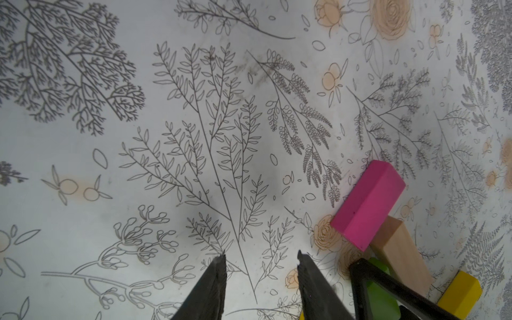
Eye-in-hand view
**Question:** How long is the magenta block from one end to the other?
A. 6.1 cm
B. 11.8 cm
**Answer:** A

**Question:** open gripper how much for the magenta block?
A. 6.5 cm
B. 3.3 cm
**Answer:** B

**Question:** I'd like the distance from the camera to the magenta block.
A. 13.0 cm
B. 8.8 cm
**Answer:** A

